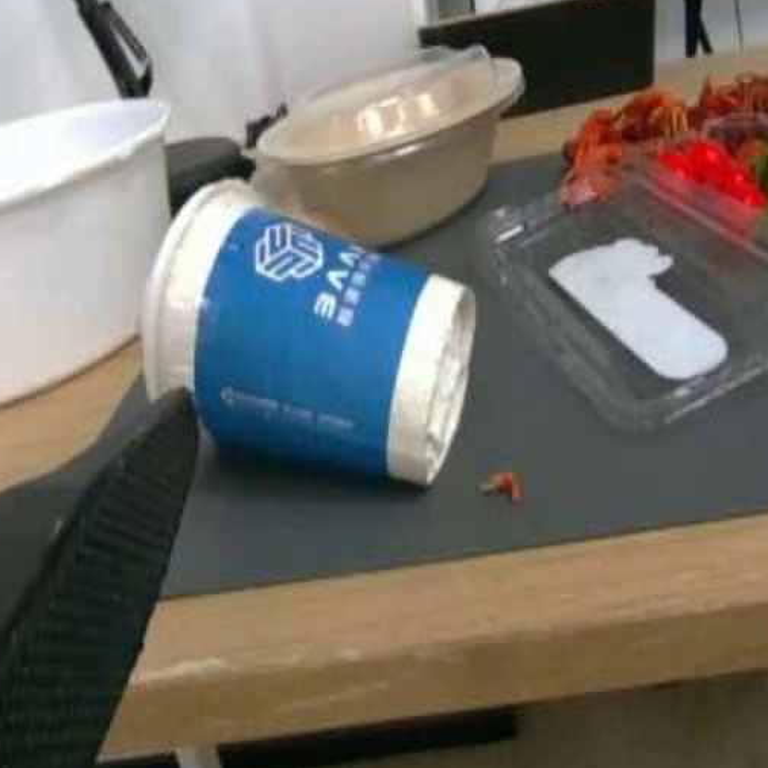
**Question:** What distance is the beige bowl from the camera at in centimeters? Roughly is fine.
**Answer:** 45

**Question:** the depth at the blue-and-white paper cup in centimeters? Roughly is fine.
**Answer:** 28

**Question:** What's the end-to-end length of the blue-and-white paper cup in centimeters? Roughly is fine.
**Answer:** 13

